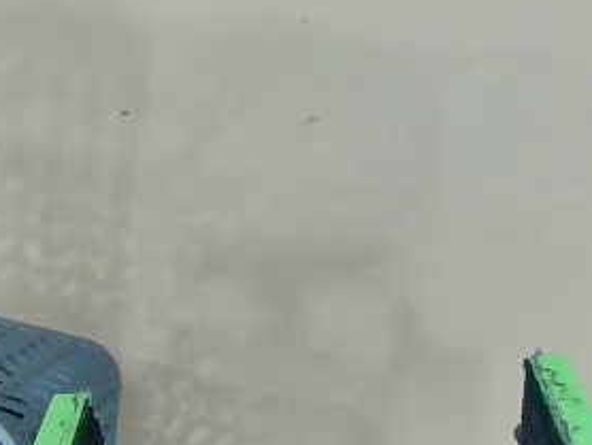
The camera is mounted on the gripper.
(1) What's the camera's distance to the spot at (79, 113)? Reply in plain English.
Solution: I'd say 33 centimeters.
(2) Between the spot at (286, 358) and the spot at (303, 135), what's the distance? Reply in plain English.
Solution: About 10 centimeters, straight-line.
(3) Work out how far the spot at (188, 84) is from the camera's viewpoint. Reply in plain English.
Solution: 33 centimeters or so.
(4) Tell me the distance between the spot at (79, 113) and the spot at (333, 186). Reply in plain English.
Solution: Approximately 12 centimeters.
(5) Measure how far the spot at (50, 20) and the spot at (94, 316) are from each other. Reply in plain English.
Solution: I'd say 14 centimeters.
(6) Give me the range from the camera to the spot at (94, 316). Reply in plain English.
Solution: The spot at (94, 316) sits about 34 centimeters away.
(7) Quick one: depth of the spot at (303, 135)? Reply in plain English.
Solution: About 33 centimeters from the camera.
